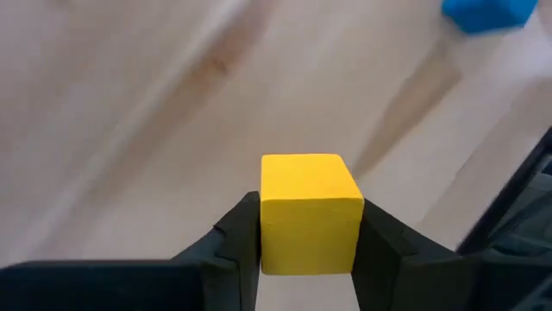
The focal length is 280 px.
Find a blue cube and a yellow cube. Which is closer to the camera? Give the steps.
Blue cube: at (490, 13), depth ≈ 14.1 cm
Yellow cube: at (310, 212), depth ≈ 8.2 cm
Compare the depths: 8.2 < 14.1
Answer: yellow cube
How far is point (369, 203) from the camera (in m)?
0.093
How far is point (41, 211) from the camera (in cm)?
11.4
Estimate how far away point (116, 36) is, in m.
0.109
